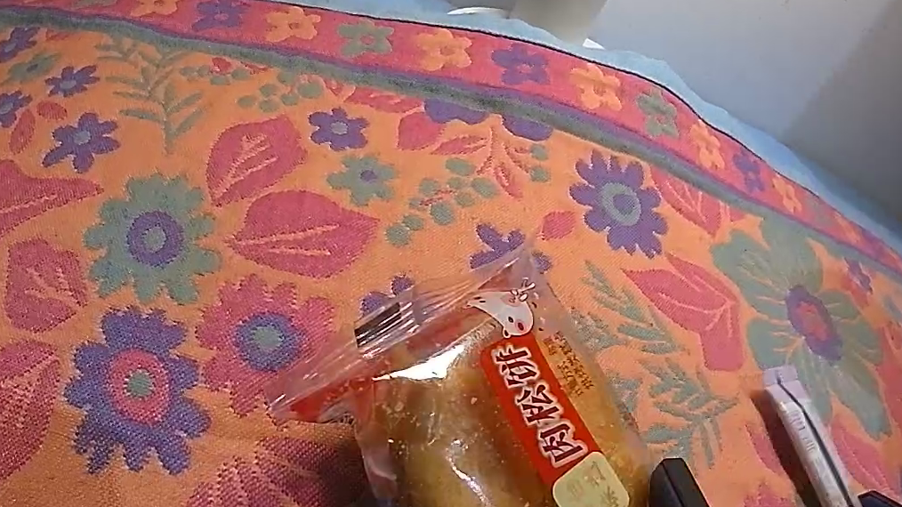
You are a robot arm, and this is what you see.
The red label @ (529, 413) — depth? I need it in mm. Around 102 mm.
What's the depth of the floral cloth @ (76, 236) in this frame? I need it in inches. Around 4.6 in.
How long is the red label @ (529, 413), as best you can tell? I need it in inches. Around 1.1 in.
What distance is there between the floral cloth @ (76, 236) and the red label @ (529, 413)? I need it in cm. Around 13.8 cm.
